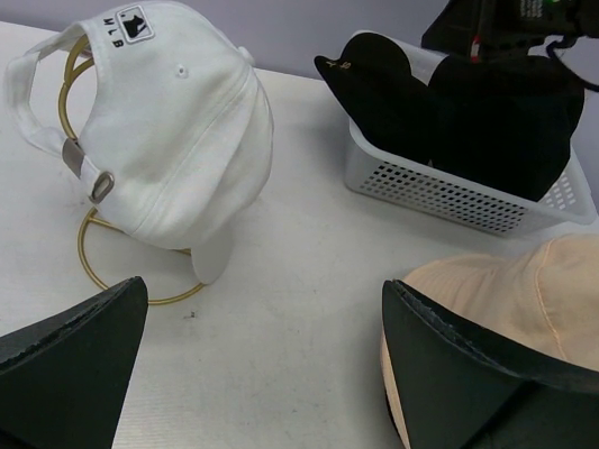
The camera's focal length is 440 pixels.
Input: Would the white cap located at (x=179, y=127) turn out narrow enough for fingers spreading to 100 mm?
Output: No
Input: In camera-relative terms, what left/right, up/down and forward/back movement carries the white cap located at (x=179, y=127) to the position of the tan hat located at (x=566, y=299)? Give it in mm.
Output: right 242, down 106, forward 7
